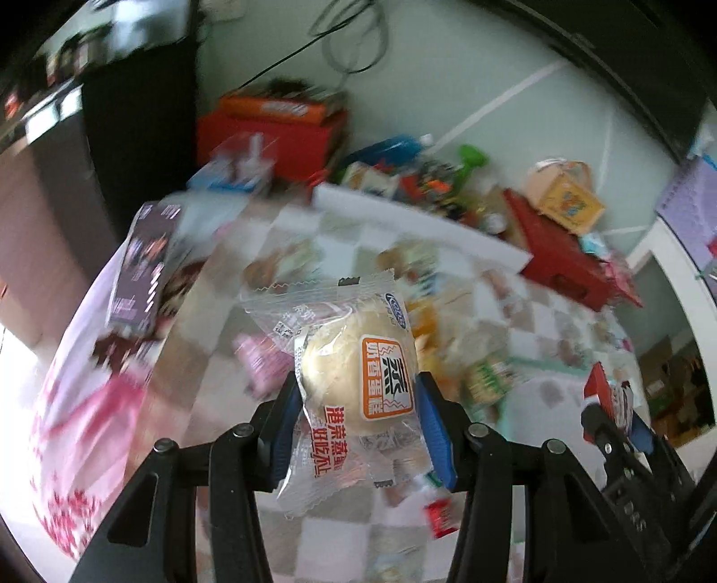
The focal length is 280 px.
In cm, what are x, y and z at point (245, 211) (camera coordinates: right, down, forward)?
(-16.5, -14.5, 36.6)

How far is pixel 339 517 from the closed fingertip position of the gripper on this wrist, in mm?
170

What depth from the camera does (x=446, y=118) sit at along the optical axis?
21.02 inches

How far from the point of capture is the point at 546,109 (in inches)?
16.79

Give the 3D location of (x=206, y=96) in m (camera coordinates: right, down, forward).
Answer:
(-0.416, -0.585, 0.501)

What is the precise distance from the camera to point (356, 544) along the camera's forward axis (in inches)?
7.26

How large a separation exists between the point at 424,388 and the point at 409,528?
0.209 meters

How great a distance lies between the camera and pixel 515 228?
514mm

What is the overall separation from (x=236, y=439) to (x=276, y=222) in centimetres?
35.1

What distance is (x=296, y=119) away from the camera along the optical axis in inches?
17.08

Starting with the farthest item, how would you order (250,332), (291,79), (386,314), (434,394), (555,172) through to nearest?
(555,172), (291,79), (250,332), (386,314), (434,394)

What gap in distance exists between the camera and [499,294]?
40.2 cm

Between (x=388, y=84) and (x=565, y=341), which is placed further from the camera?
(x=388, y=84)

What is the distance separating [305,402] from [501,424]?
0.891ft

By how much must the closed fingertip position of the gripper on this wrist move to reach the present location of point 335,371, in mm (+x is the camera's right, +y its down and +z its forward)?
(-8, -11, -27)

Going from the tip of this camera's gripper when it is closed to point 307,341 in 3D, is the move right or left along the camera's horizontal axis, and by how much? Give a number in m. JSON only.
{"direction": "left", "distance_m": 0.021}

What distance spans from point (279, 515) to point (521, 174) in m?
0.861

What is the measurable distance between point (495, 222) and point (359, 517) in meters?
0.550

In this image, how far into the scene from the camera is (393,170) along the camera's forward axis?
57.4 cm

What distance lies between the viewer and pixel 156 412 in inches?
7.18

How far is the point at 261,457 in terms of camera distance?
0.220 ft

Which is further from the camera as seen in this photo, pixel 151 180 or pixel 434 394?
pixel 151 180

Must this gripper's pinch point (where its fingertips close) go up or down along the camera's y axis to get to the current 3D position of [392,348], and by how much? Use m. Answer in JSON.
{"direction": "up", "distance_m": 0.018}

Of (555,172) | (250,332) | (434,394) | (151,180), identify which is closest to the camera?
(434,394)

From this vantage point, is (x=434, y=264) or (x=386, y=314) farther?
(x=434, y=264)

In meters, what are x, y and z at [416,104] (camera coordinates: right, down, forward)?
(0.142, -0.494, 0.521)

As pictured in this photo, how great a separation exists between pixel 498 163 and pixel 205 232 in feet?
2.296
